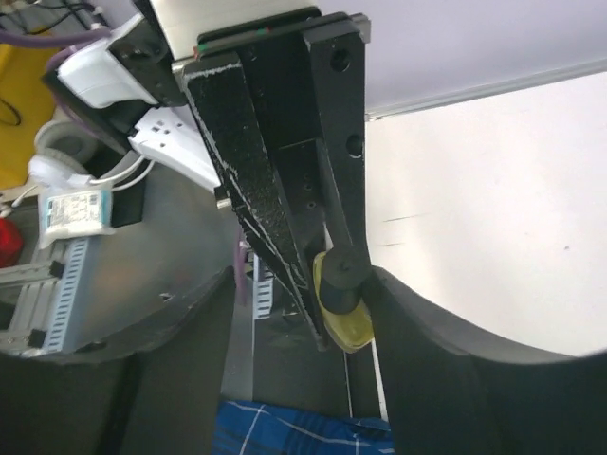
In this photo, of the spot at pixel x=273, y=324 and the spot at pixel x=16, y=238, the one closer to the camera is the spot at pixel x=273, y=324.
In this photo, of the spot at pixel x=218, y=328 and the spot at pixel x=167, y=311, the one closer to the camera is the spot at pixel x=167, y=311.
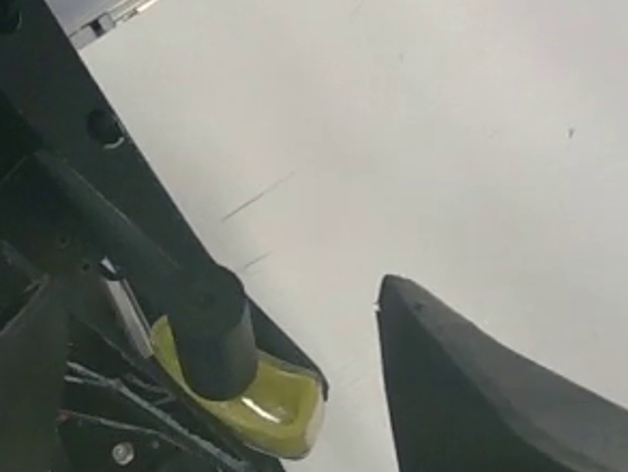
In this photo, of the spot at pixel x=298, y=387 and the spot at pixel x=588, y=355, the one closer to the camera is the spot at pixel x=298, y=387.
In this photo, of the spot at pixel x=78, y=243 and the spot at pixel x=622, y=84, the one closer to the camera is the spot at pixel x=78, y=243.
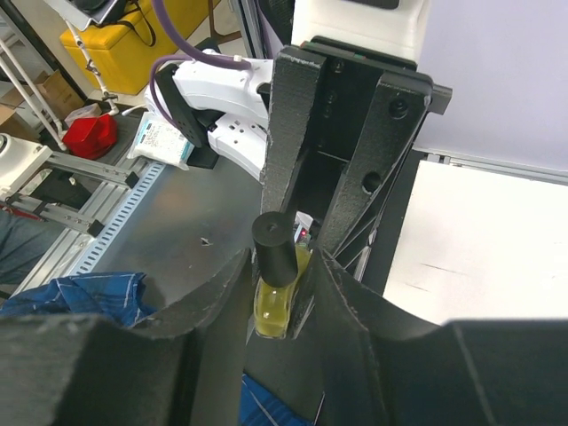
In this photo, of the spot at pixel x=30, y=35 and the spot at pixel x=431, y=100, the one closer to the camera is the spot at pixel x=431, y=100.
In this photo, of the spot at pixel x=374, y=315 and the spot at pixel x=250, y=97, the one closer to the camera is the spot at pixel x=374, y=315.
